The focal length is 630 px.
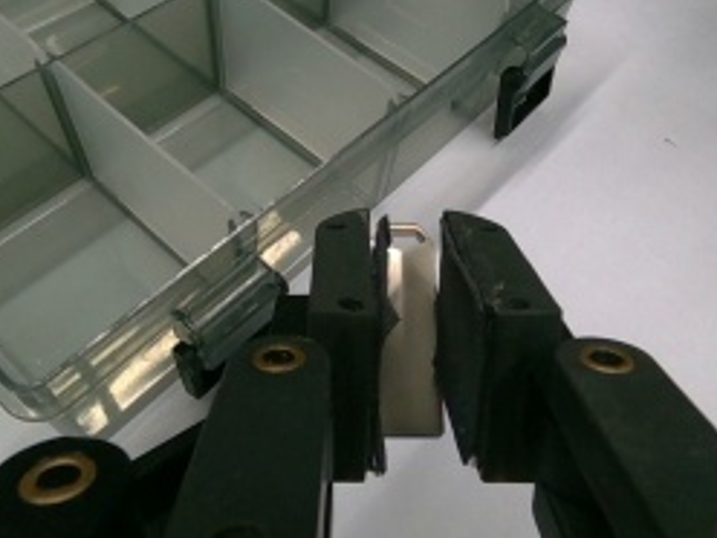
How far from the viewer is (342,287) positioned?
8.2 cm

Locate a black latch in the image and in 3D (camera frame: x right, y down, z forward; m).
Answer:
(221, 331), at (-0.027, 0.012, 0.124)

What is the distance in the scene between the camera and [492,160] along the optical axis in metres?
0.193

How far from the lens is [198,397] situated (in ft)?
0.452

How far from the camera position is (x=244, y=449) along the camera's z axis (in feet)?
0.192

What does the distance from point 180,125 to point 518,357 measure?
14.2 centimetres

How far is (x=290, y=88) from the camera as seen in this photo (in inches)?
6.71

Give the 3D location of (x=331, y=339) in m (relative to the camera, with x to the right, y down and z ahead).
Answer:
(-0.003, 0.009, 0.076)

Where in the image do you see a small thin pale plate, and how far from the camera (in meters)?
[411, 354], 0.093 meters

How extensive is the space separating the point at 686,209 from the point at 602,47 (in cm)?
7.4

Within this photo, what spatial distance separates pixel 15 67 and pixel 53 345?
0.070 m

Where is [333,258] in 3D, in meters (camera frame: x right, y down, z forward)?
(-0.003, -0.001, 0.088)

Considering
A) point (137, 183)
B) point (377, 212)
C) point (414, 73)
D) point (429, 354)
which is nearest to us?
point (429, 354)

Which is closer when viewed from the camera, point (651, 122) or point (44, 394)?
point (44, 394)

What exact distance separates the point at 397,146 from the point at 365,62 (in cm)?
6.7

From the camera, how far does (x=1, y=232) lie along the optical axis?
0.526 feet

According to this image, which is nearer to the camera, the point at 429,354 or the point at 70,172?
the point at 429,354

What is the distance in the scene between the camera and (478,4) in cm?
17.1

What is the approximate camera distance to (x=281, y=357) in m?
0.072
